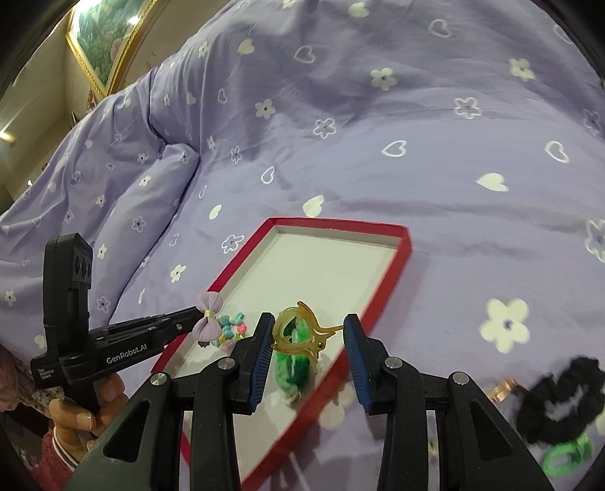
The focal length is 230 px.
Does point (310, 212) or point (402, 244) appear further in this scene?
point (310, 212)

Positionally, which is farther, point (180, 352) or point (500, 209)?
point (180, 352)

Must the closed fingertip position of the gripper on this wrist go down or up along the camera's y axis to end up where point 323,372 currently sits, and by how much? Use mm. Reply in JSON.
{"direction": "down", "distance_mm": 55}

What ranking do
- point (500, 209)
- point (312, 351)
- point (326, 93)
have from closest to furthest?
point (312, 351) → point (500, 209) → point (326, 93)

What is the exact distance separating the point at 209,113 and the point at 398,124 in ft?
1.516

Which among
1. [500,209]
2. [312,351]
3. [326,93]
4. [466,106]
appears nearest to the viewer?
[312,351]

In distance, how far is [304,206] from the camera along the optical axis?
34.2 centimetres

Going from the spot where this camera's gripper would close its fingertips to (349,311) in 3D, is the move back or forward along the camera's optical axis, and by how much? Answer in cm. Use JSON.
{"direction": "forward", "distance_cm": 7.2}

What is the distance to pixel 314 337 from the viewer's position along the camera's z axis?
0.397 feet

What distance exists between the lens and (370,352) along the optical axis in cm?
8.6

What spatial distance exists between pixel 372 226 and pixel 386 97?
0.812 ft

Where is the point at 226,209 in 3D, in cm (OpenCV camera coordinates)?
(-16.4, -10.2, 44.6)

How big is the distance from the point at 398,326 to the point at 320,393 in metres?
0.079

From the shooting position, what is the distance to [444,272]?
6.82 inches

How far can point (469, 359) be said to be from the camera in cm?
12.2

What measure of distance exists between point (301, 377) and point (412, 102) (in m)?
0.391

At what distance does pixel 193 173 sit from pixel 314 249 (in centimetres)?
57.4

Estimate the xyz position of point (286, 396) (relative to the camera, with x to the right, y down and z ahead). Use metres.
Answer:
(-0.016, 0.107, 0.159)

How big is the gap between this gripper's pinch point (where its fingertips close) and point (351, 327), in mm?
30

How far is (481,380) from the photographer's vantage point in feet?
0.356

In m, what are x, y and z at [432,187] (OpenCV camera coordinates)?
(0.137, -0.079, 0.223)

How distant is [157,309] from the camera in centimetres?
36.7

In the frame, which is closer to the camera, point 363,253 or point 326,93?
point 363,253

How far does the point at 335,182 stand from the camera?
32.3cm

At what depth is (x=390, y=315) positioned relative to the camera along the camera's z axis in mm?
177

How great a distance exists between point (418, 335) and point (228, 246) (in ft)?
1.019

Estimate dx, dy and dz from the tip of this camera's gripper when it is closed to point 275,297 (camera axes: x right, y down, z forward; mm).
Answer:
(-37, 6, 130)
